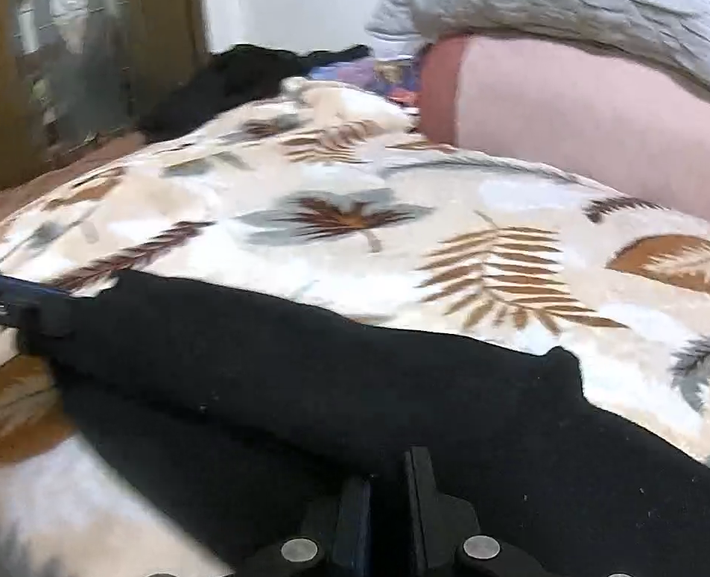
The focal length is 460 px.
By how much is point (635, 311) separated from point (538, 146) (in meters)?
0.356

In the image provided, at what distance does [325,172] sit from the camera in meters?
0.519

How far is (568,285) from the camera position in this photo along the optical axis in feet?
1.005

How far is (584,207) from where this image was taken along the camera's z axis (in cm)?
42.0

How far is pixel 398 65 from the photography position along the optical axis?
2.217 feet

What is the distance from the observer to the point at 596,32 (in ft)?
1.517

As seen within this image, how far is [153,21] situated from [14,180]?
0.575 metres

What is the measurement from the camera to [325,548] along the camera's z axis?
0.255ft

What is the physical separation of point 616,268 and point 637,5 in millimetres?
368

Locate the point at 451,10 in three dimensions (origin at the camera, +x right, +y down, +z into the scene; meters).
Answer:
(0.132, -0.414, 0.577)

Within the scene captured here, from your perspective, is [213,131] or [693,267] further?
[213,131]

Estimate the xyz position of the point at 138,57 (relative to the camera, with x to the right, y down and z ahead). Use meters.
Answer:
(-0.616, -0.669, 1.084)

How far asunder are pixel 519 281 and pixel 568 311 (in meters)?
0.048

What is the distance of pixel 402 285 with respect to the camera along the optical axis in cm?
32.3

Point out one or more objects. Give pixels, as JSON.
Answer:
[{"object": "pants", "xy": [373, 379]}]

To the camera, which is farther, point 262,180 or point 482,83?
point 482,83

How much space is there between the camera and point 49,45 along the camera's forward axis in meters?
0.866
